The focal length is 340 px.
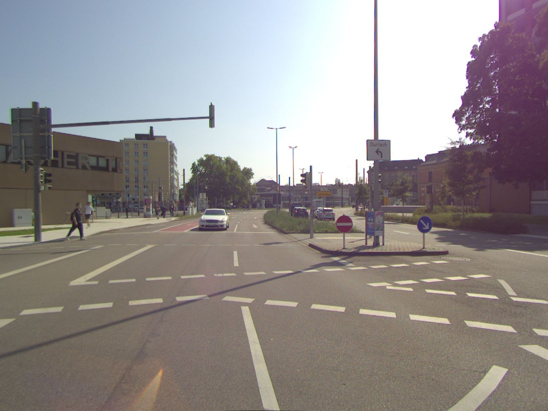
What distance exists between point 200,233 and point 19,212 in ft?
56.6

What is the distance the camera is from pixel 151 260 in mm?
8927

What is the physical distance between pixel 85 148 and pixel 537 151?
117ft

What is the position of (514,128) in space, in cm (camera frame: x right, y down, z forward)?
(1717, -525, 2460)

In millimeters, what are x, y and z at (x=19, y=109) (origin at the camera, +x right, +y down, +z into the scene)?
(-11970, -4346, 15539)

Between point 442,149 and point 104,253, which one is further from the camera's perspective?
point 442,149

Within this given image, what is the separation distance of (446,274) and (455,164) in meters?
22.0

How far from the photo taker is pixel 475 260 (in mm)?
9527

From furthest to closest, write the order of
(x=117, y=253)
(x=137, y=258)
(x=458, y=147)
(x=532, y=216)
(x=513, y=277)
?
1. (x=532, y=216)
2. (x=458, y=147)
3. (x=117, y=253)
4. (x=137, y=258)
5. (x=513, y=277)

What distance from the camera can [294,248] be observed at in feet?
38.9

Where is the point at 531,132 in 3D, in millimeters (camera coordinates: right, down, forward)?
(17618, -4801, 23672)

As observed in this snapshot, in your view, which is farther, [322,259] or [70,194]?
[70,194]

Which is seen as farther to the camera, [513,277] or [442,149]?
[442,149]

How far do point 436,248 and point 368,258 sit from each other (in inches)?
121

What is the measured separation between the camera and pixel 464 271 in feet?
26.5

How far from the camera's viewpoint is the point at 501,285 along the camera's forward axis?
677 cm

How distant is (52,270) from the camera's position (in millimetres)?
7459

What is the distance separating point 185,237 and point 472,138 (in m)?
28.7

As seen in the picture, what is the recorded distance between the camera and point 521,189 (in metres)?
41.5

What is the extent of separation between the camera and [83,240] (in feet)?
46.6

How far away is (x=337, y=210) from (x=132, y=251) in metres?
7.06

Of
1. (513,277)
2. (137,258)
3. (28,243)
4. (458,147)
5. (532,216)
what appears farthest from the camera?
(532,216)

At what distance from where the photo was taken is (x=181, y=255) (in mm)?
9789
